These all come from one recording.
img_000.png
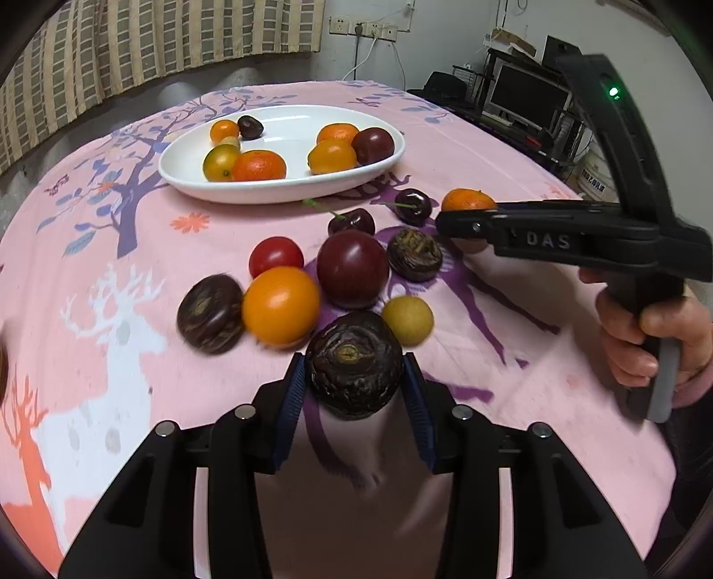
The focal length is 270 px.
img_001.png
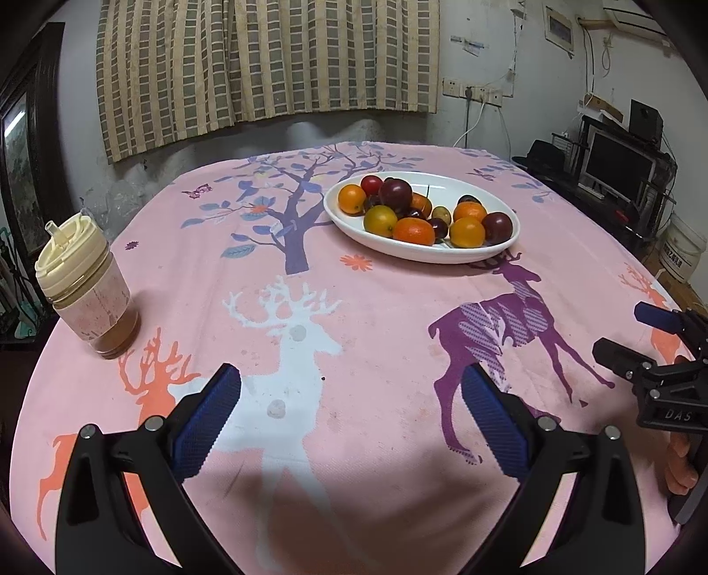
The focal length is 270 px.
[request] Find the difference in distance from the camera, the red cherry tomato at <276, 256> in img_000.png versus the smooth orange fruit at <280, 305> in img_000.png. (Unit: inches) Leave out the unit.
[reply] 1.0
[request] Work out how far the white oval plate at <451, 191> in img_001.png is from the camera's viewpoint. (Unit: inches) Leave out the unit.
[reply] 15.7
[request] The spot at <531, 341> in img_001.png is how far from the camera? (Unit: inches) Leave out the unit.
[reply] 7.7
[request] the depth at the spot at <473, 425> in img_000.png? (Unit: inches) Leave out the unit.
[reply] 2.6
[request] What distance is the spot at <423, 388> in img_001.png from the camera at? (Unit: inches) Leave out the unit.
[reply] 6.8
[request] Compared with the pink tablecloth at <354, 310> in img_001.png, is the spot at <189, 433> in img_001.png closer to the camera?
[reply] yes
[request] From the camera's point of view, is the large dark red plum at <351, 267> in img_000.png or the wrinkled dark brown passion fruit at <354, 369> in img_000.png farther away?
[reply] large dark red plum
